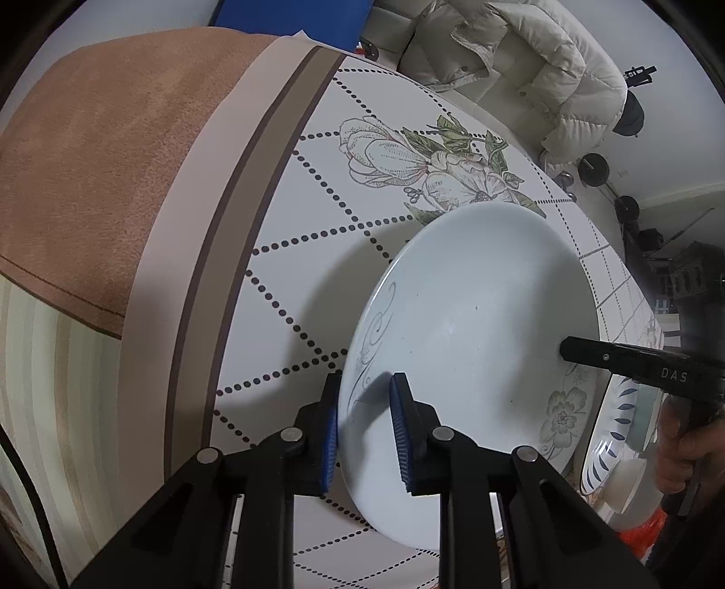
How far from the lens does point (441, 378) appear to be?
131 millimetres

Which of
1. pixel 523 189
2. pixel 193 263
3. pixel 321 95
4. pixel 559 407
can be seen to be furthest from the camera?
pixel 523 189

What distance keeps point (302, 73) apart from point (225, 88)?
47mm

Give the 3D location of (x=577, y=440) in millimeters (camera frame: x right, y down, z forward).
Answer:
(156, 97, 141)

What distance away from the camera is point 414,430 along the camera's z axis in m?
0.076

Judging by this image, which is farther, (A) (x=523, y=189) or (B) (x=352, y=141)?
(A) (x=523, y=189)

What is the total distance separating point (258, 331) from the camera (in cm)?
11.3

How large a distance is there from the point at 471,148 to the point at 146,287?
0.206 m

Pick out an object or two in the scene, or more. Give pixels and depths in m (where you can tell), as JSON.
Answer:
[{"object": "leaf-marked bowl", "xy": [605, 435]}, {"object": "padded jacket", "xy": [591, 79]}, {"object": "white deep plate", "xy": [476, 326], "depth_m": 0.135}]

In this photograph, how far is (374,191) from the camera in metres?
0.133

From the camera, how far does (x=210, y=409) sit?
0.104m

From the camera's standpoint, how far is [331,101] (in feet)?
0.416

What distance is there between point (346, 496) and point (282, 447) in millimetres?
83

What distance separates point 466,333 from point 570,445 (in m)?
0.131

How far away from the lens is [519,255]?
129 mm

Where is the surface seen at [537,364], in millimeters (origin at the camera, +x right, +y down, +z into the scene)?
(109, 35, 149)

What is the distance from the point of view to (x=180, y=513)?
0.045 m
